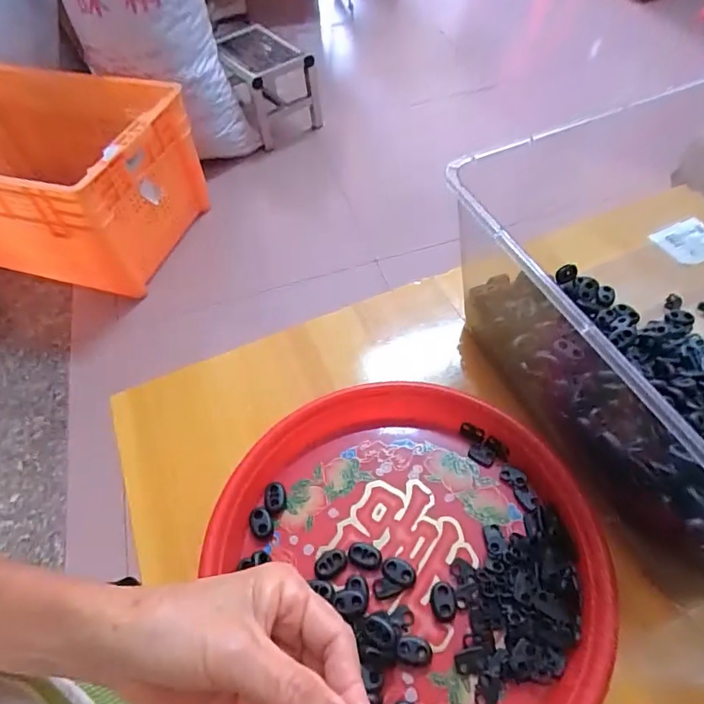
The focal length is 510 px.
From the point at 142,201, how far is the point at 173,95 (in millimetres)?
266

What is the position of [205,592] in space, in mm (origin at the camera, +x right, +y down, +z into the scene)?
(-71, 116, 244)

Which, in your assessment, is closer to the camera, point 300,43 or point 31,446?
point 31,446

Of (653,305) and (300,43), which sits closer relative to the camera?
(653,305)

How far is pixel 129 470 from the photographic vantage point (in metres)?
0.439

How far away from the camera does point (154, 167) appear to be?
45.13 inches

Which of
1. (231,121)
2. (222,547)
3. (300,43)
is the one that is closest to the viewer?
(222,547)

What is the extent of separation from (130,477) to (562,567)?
0.349 meters

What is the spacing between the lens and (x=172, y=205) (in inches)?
48.03

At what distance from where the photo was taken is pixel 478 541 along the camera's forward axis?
1.075 ft

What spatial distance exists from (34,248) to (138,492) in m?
1.194

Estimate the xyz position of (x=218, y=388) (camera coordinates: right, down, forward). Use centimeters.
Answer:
(-11.5, 3.2, 43.7)

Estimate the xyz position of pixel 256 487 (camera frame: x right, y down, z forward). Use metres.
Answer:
(-0.065, 0.092, 0.345)

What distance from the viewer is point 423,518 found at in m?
0.339

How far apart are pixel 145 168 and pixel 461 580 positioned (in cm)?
111.3

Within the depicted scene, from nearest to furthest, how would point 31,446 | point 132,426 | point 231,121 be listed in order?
point 132,426
point 31,446
point 231,121

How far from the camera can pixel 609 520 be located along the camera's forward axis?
0.333 metres

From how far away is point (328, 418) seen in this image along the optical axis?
371 millimetres

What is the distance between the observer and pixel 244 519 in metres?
0.339

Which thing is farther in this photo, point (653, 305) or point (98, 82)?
point (98, 82)

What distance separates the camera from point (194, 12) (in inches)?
51.13

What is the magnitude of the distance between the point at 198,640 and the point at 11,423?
99.6cm

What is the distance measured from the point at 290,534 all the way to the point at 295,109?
59.51 inches
